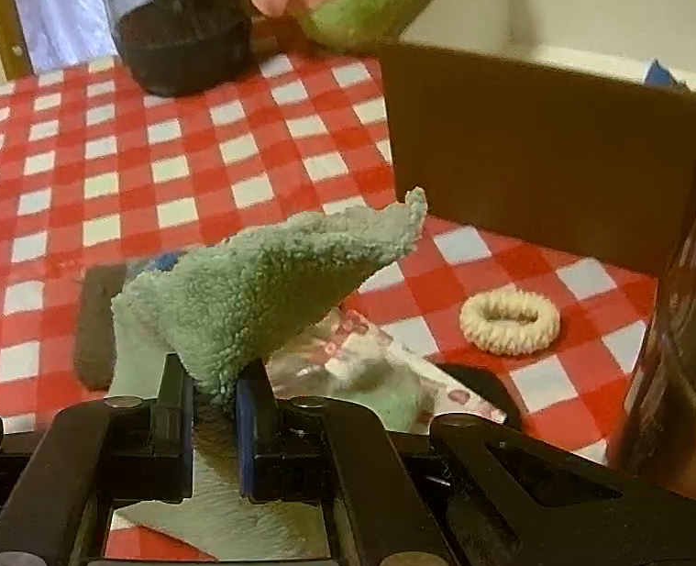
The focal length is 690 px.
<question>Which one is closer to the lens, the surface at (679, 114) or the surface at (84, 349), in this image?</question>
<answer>the surface at (679, 114)</answer>
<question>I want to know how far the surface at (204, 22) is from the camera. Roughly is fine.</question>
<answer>54 cm</answer>
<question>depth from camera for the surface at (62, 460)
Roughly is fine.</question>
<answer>8 cm</answer>
